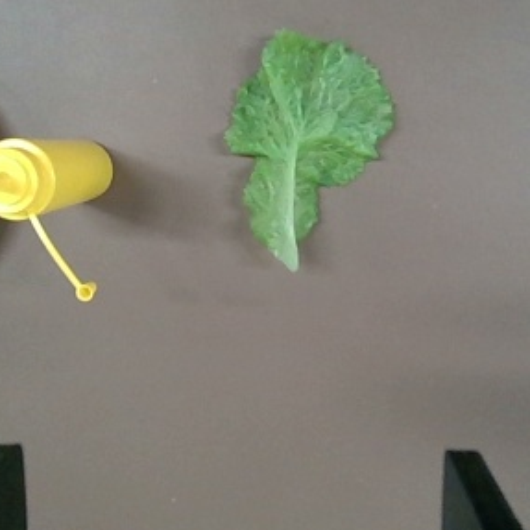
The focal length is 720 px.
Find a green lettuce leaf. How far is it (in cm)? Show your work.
Position in the image: (313, 115)
Opposite edges: (246, 205), (355, 54)
Size in pixels = √((355 − 246)² + (205 − 54)²) = 186 px
Real size ≈ 14.0 cm
Distance = focal length × real size ÷ size in pixels = 720 × 14.0 ÷ 186 = 54.2 cm
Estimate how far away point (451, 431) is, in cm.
57.0
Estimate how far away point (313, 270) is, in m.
0.561
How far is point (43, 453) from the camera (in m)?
0.580
